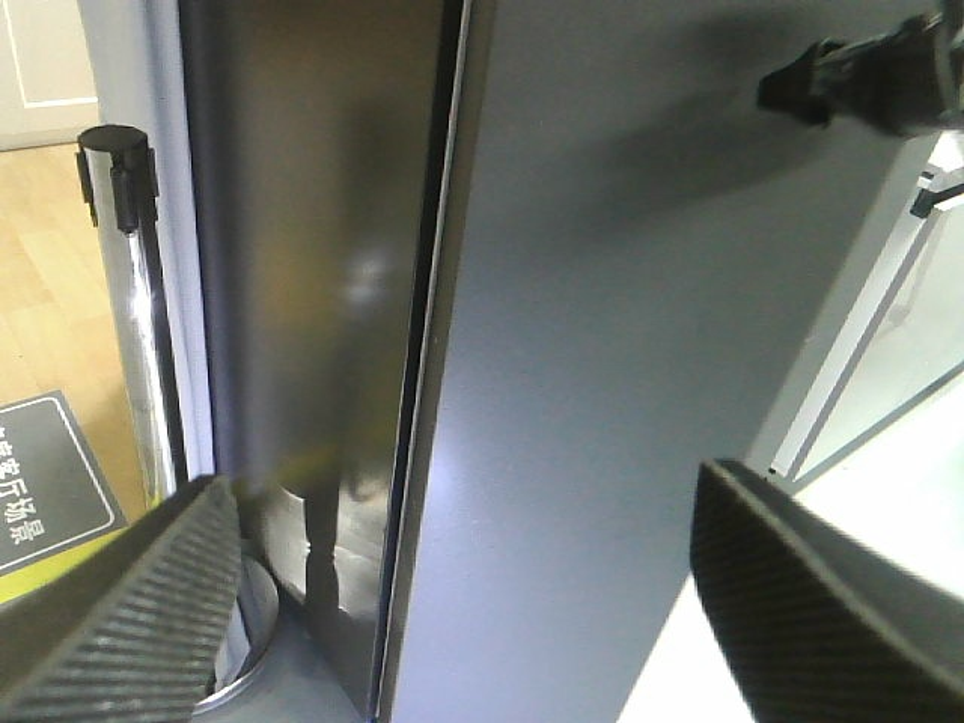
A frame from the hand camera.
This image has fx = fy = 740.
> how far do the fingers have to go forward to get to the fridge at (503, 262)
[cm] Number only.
36.4
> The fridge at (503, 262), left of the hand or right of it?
right
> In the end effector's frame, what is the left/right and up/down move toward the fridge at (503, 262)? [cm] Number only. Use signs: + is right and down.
3.2, 6.6
